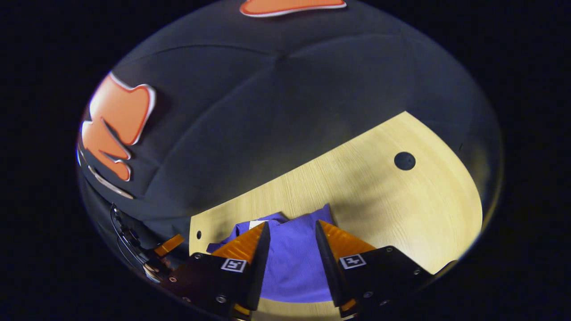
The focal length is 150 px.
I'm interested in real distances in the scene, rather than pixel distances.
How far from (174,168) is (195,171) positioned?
5.6 cm

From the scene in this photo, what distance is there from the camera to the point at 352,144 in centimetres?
36.3

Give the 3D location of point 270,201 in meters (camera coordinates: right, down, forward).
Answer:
(-0.050, 0.119, 0.408)

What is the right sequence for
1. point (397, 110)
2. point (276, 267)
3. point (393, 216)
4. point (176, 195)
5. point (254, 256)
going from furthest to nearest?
point (176, 195) > point (397, 110) > point (276, 267) > point (393, 216) > point (254, 256)

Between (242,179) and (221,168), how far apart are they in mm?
88

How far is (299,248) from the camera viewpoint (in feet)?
0.875

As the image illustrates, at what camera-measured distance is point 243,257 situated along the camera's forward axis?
78mm

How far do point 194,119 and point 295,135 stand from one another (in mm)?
191

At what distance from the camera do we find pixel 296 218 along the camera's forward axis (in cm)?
31.0

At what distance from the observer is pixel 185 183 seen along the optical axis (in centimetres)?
32.3

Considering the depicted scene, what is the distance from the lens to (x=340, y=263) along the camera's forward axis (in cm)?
6.4

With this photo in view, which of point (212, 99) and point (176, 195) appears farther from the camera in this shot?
point (176, 195)

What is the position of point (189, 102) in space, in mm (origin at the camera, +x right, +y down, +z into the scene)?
(-137, -100, 150)

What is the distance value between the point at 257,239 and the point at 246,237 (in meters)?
0.011

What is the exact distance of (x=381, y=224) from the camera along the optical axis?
21.5 centimetres

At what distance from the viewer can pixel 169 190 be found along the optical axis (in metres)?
0.326

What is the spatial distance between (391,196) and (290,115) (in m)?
0.272

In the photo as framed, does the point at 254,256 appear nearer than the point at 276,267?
Yes

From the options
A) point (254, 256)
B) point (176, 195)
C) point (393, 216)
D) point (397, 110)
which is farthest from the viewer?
point (176, 195)

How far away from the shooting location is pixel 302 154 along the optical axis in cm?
35.6

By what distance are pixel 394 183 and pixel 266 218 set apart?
334mm

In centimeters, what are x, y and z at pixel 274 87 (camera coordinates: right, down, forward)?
(-1.8, -12.4, 17.5)

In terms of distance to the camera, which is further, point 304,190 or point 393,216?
point 304,190
